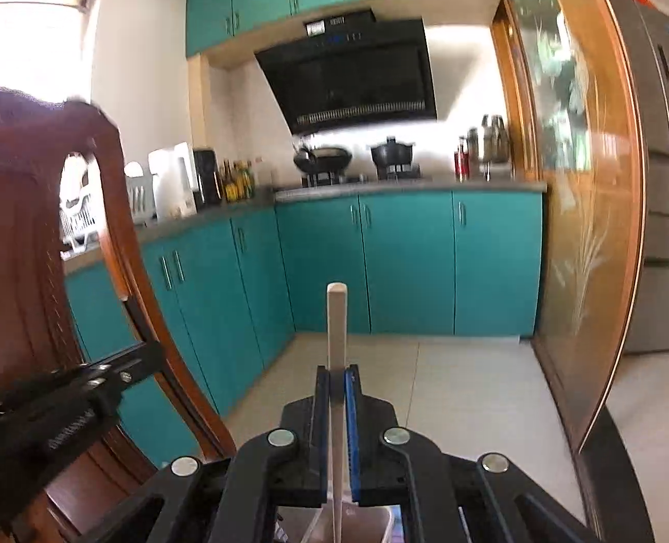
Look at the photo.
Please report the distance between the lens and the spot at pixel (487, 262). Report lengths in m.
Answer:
1.41 m
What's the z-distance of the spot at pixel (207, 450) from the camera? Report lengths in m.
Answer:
0.38 m
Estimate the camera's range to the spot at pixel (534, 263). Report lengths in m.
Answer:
1.33 m
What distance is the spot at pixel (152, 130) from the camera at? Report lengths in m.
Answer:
1.33 m
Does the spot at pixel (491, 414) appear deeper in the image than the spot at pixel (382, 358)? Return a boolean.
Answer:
False
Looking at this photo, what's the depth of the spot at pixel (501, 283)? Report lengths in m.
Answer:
1.42 m
